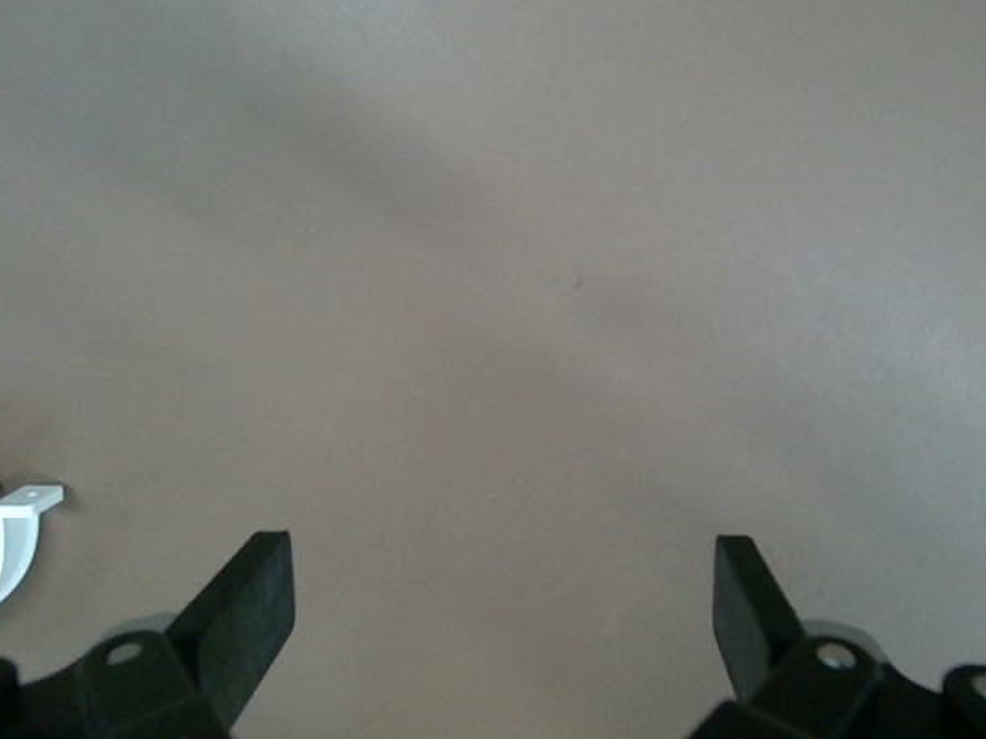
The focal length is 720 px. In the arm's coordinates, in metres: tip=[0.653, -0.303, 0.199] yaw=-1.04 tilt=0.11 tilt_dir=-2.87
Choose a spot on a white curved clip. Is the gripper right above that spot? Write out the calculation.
White curved clip: pixel (15, 513)
Spot straight below the gripper: (538, 350)
Offset right in the picture ≈ -0.276 m
Offset up in the picture ≈ -0.081 m
Picture right, in the arm's axes = (cos(yaw), sin(yaw)) = (cos(-1.04), sin(-1.04)) = (0.506, -0.862)
Picture up, in the arm's axes = (-sin(yaw), cos(yaw)) = (0.862, 0.506)
Move = offset right × picture right + offset up × picture up = -0.276 × (0.506, -0.862) + (-0.081) × (0.862, 0.506) = (-0.209, 0.197) m
New position = tip + move = (0.653, -0.303) + (-0.209, 0.197) = (0.444, -0.106) m
Length of the move = √((-0.209)² + 0.197²) = 0.287 m
Lined up (within 0.02 m)? 0.287 ≥ 0.02, so no
